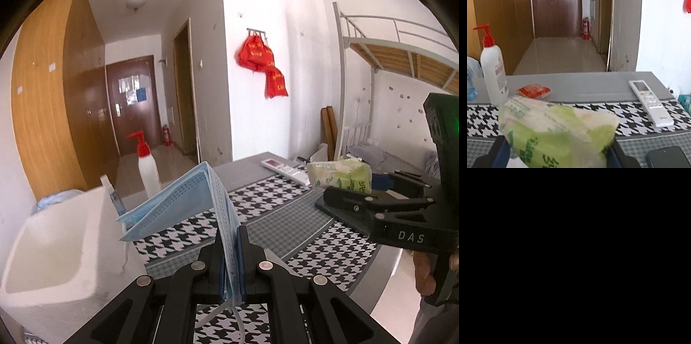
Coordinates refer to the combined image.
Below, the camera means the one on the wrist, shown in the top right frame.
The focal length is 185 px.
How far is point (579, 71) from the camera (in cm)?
233.5
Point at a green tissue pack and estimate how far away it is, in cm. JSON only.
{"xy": [556, 136], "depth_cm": 9.5}
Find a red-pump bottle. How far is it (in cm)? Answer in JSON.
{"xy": [494, 73], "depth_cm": 40.2}
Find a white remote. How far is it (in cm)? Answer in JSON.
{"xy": [650, 102], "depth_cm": 38.6}
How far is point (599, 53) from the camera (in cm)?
284.9
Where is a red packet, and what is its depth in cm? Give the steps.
Location: (535, 91)
Edges: (517, 91), (550, 91)
Size in pixels = 550 - 517 = 33 px
Physical size: about 8.7 cm
Distance from the camera = focal length * physical size / size in pixels = 185 * 8.7 / 33 = 48.8 cm
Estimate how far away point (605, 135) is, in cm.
9.6
